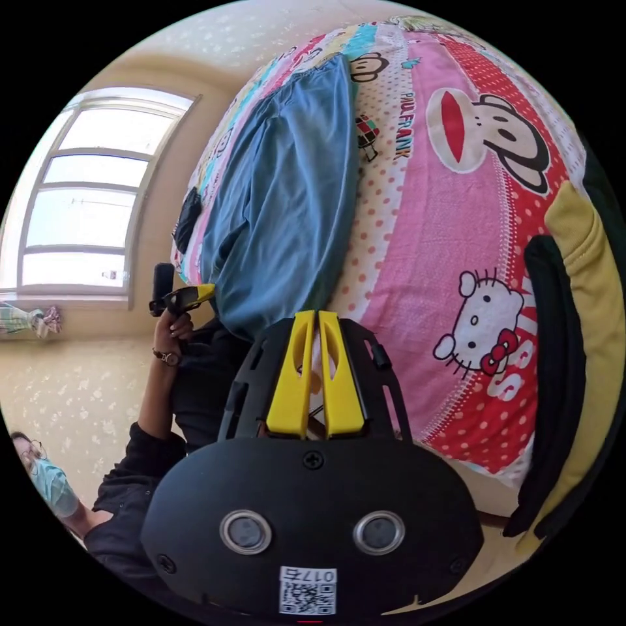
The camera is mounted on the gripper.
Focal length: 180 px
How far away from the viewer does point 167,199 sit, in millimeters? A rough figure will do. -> 927 mm or so.
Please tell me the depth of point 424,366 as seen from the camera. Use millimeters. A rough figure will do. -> 131 mm from the camera.
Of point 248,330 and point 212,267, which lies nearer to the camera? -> Point 248,330 is in front.
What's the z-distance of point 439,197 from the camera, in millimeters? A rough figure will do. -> It's roughly 120 mm from the lens.
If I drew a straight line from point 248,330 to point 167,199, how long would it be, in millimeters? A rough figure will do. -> It's about 1477 mm.
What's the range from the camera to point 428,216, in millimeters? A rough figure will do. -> Looks like 128 mm.
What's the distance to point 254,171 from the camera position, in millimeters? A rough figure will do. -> The depth is 263 mm.
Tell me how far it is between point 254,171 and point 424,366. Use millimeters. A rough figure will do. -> About 393 mm, straight-line.
